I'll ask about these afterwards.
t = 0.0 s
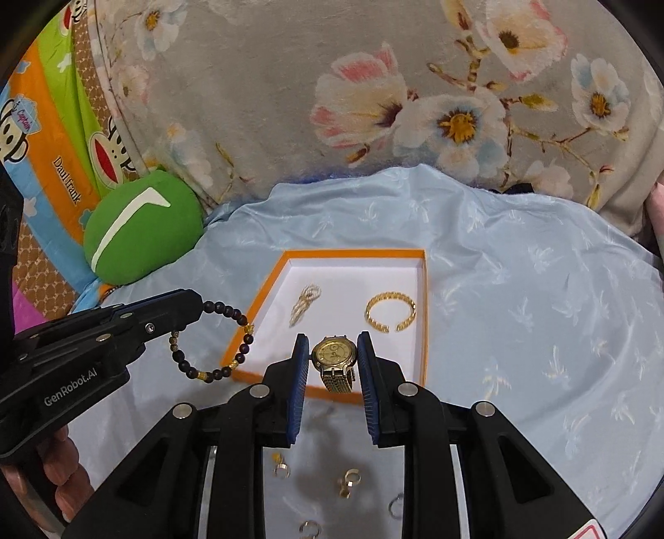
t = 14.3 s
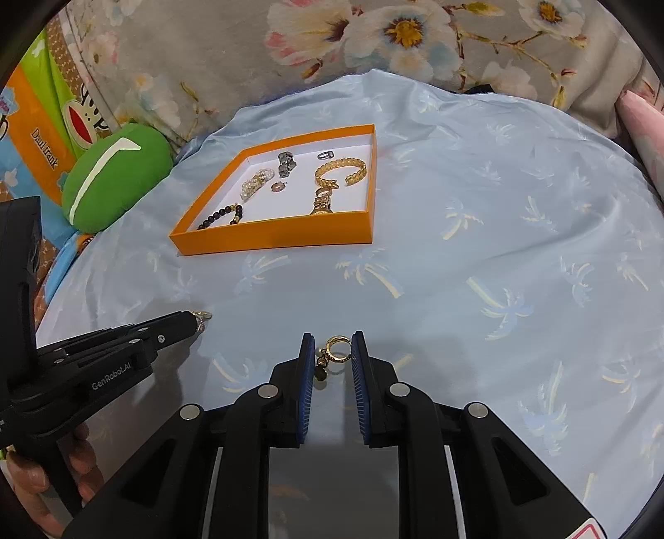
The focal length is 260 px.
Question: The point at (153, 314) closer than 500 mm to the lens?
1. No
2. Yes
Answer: 2.

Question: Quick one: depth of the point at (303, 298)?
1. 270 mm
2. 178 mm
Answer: 2.

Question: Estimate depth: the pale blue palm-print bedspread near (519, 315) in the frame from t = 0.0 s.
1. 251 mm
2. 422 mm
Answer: 1.

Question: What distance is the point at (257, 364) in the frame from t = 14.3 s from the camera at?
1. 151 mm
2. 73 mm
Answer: 1.

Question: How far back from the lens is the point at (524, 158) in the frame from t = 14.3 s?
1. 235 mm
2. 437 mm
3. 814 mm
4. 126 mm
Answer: 1.

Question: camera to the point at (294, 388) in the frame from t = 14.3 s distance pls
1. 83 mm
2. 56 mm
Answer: 1.

